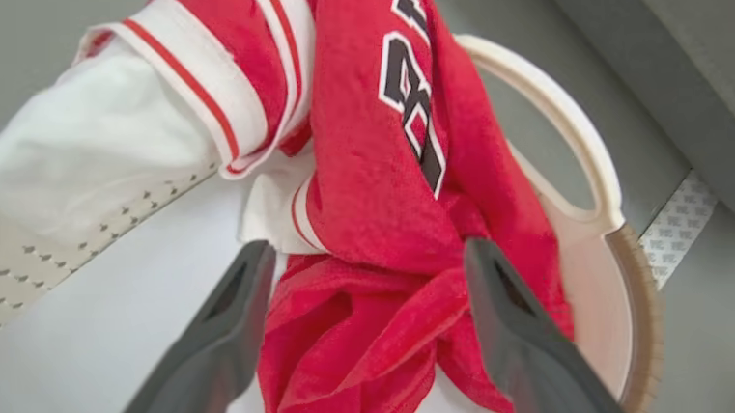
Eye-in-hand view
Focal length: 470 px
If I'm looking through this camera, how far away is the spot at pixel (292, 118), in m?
Around 0.19 metres.

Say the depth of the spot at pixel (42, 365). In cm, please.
Estimated at 21 centimetres.

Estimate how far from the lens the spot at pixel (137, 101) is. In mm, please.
161 millimetres.

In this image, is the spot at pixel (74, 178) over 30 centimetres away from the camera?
No.

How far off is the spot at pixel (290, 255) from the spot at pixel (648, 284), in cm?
Roughly 17 centimetres.

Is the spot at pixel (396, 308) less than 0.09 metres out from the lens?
No.

